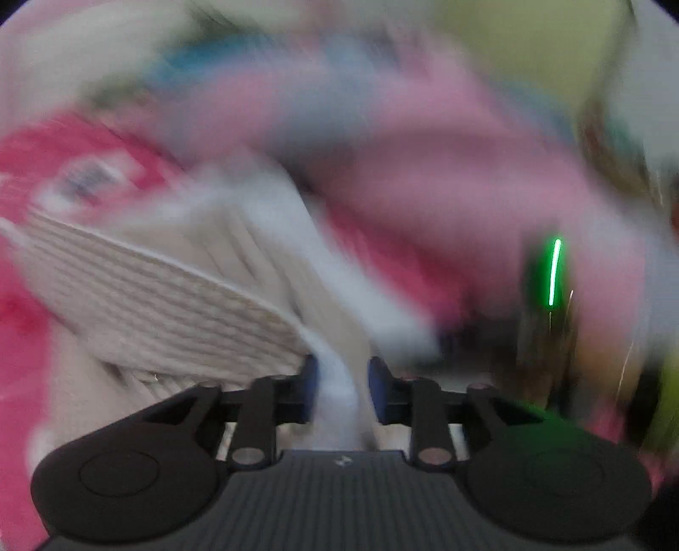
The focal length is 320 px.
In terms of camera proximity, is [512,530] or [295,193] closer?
[512,530]

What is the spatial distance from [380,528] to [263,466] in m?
0.028

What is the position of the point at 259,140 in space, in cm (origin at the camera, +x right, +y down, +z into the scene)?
(-12.9, -21.7, 42.7)

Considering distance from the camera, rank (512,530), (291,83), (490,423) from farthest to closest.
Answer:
(291,83), (490,423), (512,530)

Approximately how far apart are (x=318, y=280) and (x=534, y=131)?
0.478m

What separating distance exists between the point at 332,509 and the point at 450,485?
0.023 meters

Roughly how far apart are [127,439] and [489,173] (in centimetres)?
48.5

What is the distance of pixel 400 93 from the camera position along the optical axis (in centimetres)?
40.0

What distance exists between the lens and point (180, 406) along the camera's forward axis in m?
0.077

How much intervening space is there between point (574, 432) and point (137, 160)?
752 mm

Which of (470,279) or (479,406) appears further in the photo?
(470,279)

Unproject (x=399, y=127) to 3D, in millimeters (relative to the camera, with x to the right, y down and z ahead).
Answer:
(75, -222, 401)

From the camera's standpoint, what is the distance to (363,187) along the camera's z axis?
1.522 ft

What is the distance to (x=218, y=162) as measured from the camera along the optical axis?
479 millimetres

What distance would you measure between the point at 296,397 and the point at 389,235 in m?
0.404

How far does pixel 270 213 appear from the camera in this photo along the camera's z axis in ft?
1.332

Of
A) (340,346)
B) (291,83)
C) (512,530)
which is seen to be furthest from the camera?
(291,83)

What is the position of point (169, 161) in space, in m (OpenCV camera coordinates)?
(-0.357, -0.250, 0.533)

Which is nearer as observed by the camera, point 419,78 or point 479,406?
point 479,406

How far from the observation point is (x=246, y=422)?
0.071 metres

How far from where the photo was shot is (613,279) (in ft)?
1.020

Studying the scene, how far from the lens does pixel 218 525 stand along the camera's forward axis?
0.124ft

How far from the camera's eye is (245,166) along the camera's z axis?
44.6 centimetres
